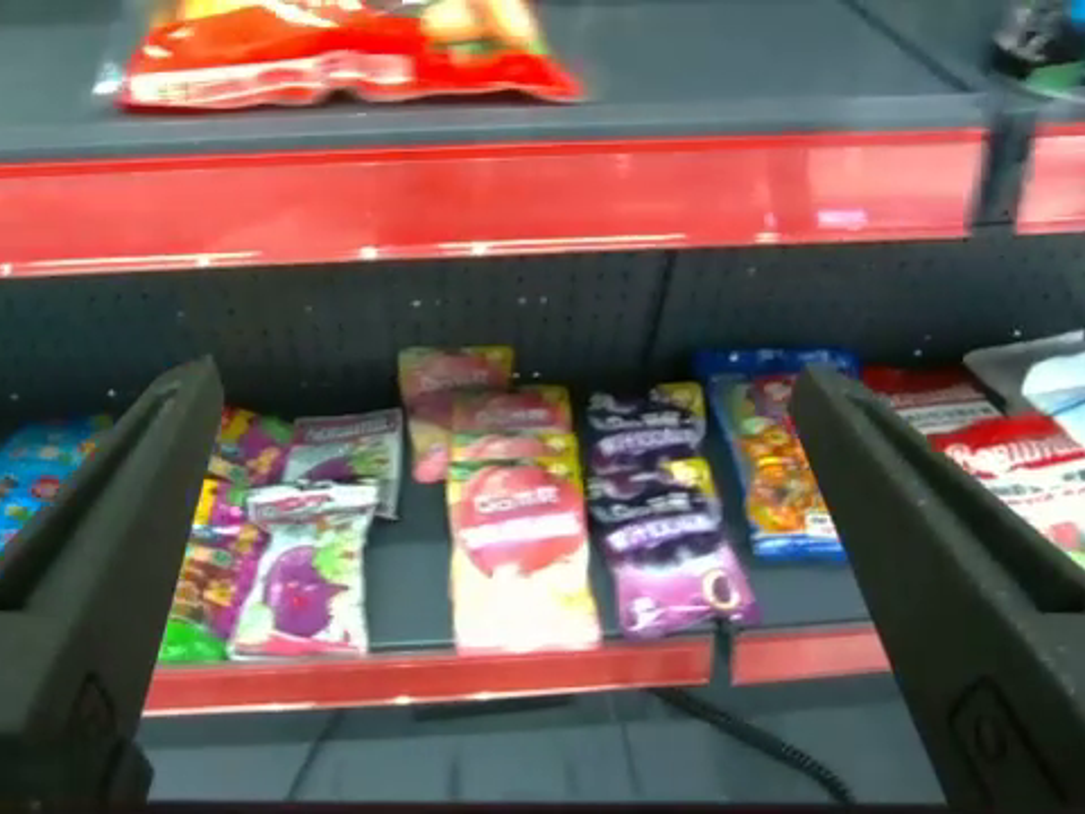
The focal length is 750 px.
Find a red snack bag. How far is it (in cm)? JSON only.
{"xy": [233, 53], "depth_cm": 28.2}
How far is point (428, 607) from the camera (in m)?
0.595
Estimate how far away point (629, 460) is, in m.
0.668
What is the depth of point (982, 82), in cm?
30.7
